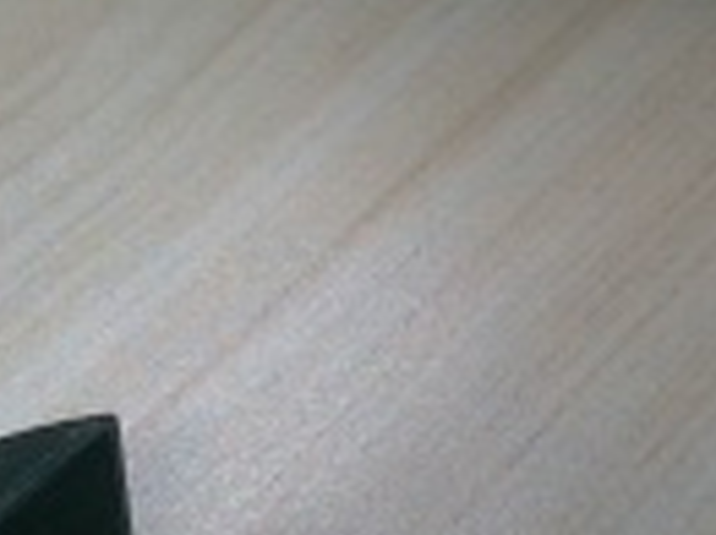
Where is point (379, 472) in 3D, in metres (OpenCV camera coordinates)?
(0.002, 0.018, 0.106)

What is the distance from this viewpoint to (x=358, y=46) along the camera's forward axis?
0.436ft

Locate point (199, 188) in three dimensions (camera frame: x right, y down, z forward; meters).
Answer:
(-0.015, -0.008, 0.126)

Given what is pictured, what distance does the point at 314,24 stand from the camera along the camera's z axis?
0.445 feet

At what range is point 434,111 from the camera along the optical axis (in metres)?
0.126

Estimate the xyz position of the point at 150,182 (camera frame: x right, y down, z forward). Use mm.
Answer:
(-20, -8, 128)

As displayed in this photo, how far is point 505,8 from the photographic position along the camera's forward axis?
0.132m

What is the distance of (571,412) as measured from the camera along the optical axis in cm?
10.5

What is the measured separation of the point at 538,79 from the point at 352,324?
0.034 metres

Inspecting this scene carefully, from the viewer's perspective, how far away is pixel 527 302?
11.2cm

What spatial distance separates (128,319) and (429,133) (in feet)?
0.114

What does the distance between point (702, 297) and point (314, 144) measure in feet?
0.141

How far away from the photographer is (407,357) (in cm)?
11.2

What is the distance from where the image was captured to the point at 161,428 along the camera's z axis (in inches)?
4.42

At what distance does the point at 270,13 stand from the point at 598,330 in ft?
0.175

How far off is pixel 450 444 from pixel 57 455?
0.038 m

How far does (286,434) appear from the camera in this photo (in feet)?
0.360
